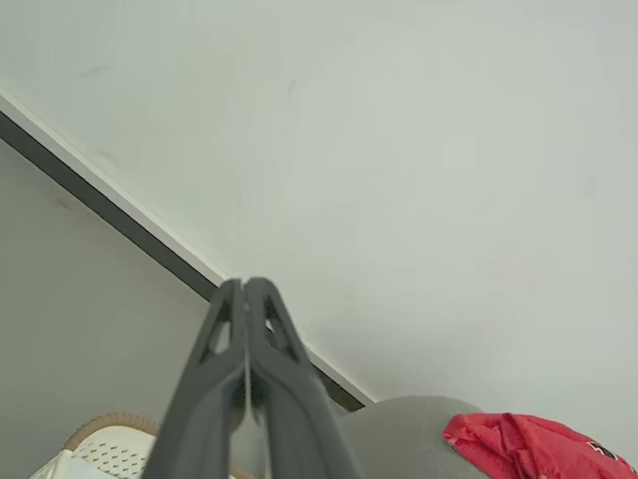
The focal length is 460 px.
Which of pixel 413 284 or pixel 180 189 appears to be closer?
pixel 180 189

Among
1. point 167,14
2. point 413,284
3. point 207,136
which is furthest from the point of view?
point 413,284

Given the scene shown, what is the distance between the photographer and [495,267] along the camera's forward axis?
32.43 inches

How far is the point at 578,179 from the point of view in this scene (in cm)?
73.0

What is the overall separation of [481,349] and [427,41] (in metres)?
0.60

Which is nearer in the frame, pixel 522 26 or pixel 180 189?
pixel 522 26

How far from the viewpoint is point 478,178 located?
2.376 feet

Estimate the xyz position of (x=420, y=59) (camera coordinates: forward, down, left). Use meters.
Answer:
(0.620, -0.229, -0.126)

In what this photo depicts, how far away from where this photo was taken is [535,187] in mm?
735

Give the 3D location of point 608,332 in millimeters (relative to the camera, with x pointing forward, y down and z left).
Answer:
(916, 169, -520)

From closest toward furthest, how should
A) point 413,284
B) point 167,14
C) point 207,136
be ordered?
point 167,14
point 207,136
point 413,284

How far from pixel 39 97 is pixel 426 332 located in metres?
0.78

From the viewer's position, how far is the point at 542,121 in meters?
0.68

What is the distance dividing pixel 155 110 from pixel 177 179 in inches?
4.53

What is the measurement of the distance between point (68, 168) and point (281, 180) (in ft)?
1.12

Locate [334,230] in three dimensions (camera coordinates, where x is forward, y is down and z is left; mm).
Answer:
(772, -15, -23)

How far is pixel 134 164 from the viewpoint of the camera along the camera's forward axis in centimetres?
68.7

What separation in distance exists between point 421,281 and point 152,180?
0.49m

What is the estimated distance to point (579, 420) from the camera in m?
1.07

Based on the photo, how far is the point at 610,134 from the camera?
69.1 centimetres

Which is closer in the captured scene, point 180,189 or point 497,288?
point 180,189

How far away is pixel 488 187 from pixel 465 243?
4.08 inches

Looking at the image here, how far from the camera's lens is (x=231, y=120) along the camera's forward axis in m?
0.65
